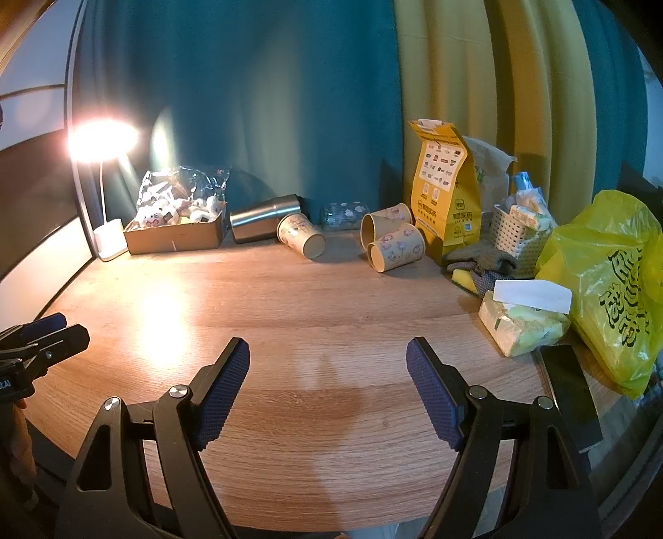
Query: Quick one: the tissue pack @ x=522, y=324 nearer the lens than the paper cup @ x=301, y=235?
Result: yes
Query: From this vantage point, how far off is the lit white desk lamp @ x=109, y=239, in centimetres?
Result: 47.6 centimetres
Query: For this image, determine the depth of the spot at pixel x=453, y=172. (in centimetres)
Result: 36.3 centimetres
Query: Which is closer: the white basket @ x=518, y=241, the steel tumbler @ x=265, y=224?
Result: the white basket
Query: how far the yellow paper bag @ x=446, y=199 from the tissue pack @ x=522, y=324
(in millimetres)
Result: 243 millimetres
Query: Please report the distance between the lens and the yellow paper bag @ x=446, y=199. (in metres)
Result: 0.389 metres
